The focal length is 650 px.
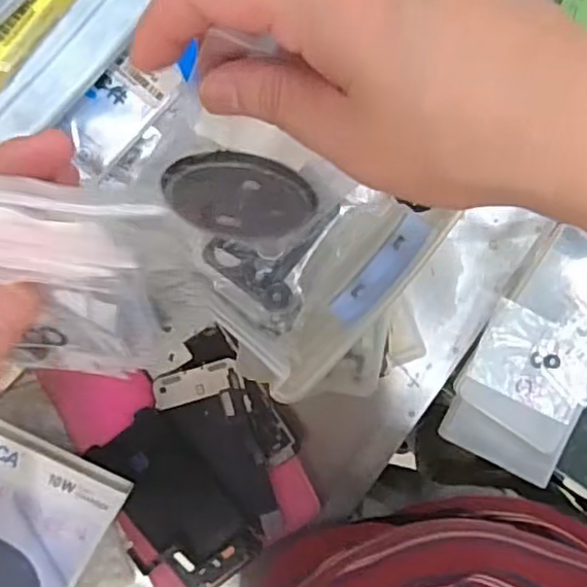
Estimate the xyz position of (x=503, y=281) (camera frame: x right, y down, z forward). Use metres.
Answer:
(0.178, -0.010, 0.535)

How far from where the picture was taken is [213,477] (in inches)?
20.28

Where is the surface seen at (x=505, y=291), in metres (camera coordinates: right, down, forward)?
(0.179, -0.002, 0.535)

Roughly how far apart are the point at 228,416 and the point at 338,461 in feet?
0.335

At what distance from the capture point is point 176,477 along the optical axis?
1.690 feet

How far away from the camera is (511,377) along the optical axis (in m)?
0.521

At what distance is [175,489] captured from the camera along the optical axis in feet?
1.691

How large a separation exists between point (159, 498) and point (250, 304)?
0.248 m

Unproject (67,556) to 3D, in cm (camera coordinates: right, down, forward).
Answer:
(-15.1, 17.7, 47.6)

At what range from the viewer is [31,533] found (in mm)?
472

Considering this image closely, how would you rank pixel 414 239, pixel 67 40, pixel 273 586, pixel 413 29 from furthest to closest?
pixel 273 586 → pixel 414 239 → pixel 67 40 → pixel 413 29

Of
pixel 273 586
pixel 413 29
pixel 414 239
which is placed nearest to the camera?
pixel 413 29

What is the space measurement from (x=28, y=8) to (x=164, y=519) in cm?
38.5

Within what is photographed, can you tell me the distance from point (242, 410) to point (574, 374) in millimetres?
271

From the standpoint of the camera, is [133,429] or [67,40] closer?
[67,40]

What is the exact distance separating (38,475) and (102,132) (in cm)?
27.1

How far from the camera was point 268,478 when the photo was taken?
1.675 ft

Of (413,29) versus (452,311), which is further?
(452,311)

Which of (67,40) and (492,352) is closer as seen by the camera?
(67,40)

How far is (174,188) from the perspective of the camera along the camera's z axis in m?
0.248

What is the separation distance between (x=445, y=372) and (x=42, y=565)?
0.323 meters

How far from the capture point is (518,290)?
51.9 centimetres

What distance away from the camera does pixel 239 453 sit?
0.510 m
